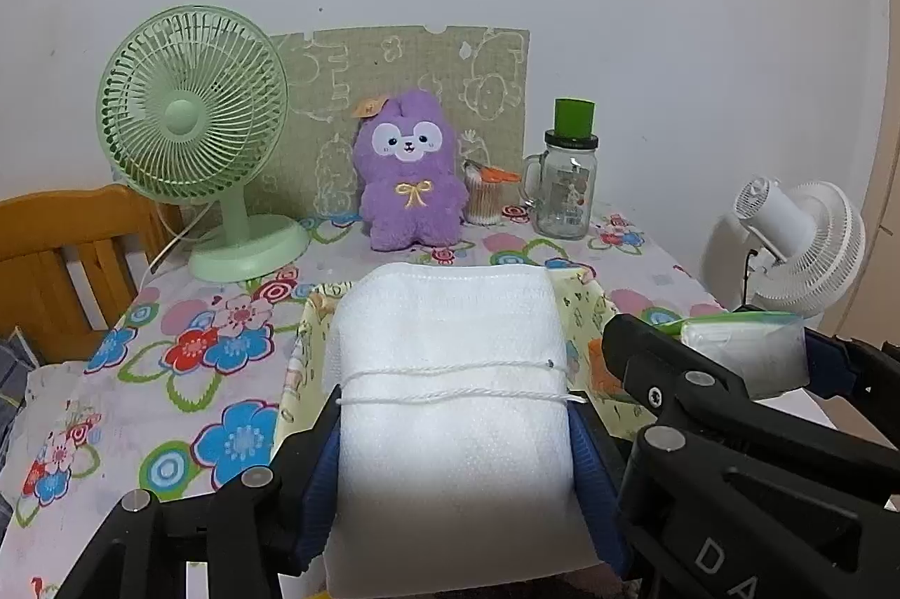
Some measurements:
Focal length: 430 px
Comparing the purple plush and the white towel, the more distant object is the purple plush.
The breadth of the purple plush is about 12.2 cm.
The real-world distance between the purple plush at pixel <416, 197> and the white towel at pixel <459, 491> is approximately 46.3 cm.
